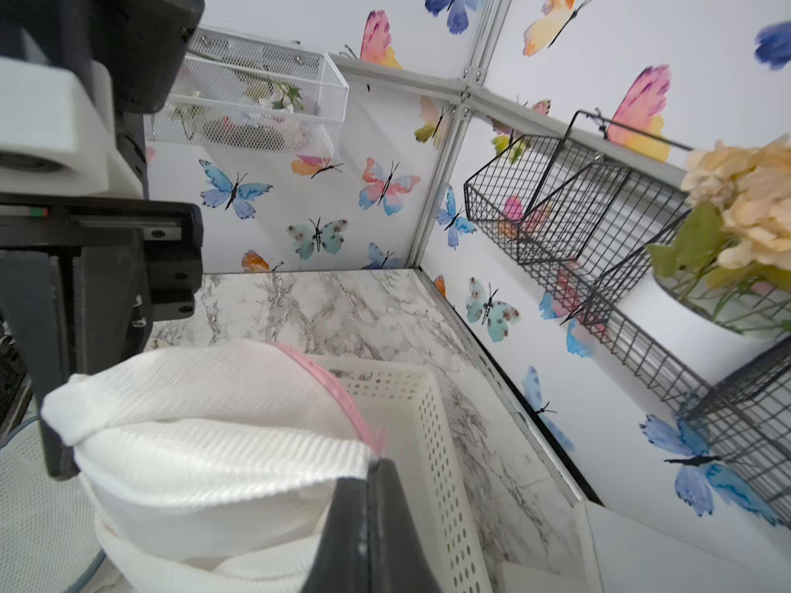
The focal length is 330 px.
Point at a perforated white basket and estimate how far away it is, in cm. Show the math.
Pixel: (259, 95)
Edges: (245, 148), (257, 40)
Apparent size = sqrt((257 - 245)^2 + (148 - 40)^2) = 109 px
Real size ≈ 16.7 cm
Distance = focal length * real size / apparent size = 330 * 16.7 / 109 = 50.6 cm
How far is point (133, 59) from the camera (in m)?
0.141
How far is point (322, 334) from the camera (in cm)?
62.7
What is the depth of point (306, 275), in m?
0.752
